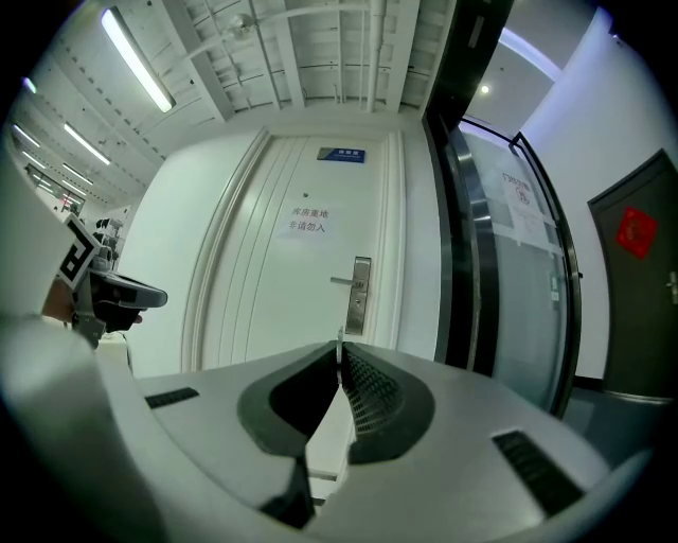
Is the door lock located at (361, 295) in excess of 37 inches from the lens? (Y/N)
N
Find the distance between the spot at pixel (250, 274) and the camera. Measure in inches. Use a full sentence.
The camera's distance to the spot at pixel (250, 274) comes out to 28.6 inches.
At what distance from the camera does the spot at pixel (377, 251) appear, in inches? Use a full sentence.
Measured from the camera, the spot at pixel (377, 251) is 29.3 inches away.
